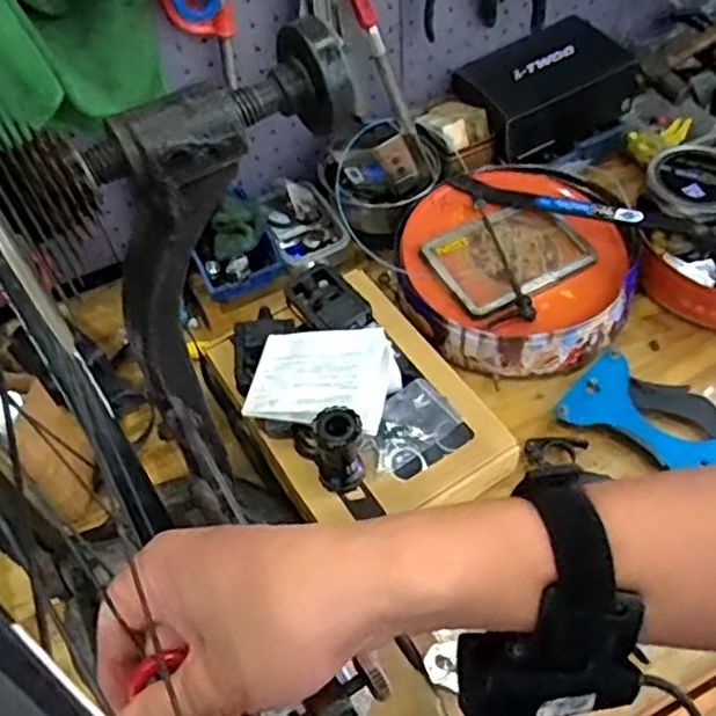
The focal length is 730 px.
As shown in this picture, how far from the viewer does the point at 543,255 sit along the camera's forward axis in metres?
0.895

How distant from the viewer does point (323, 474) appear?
0.742 meters

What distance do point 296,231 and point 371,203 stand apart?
115 millimetres

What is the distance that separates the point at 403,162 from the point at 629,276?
1.050 feet

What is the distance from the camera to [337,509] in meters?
0.730

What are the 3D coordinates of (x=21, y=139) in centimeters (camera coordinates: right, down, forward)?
(-33.1, -21.5, 71.4)

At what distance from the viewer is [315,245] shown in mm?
1024

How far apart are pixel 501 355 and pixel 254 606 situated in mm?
647

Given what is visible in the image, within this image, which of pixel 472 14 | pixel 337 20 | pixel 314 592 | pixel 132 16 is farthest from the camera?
pixel 472 14

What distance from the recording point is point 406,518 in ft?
0.868

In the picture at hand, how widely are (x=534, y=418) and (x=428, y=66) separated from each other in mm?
516

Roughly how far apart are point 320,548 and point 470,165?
0.840 meters

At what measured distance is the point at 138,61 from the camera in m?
0.749

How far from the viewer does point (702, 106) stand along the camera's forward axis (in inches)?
42.44

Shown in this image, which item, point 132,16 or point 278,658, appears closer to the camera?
point 278,658

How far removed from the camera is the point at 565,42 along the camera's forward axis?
993 millimetres

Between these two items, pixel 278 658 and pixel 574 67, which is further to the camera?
pixel 574 67

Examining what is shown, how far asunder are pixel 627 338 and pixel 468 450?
306 mm

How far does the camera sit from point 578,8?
3.496 feet

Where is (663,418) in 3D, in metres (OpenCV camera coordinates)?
(0.349, 0.070, 0.830)

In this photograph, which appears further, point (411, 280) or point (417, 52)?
point (417, 52)

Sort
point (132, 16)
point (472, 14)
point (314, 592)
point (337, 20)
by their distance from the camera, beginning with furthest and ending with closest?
1. point (472, 14)
2. point (337, 20)
3. point (132, 16)
4. point (314, 592)

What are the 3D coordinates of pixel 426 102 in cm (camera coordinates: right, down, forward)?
(10.0, -37.2, 105.5)
